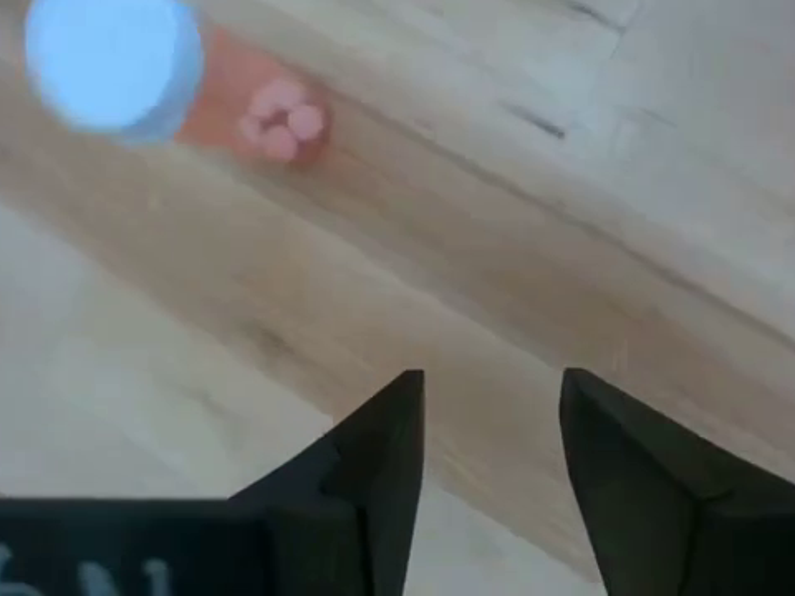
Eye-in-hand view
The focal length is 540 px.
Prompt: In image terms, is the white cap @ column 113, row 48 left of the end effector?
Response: yes

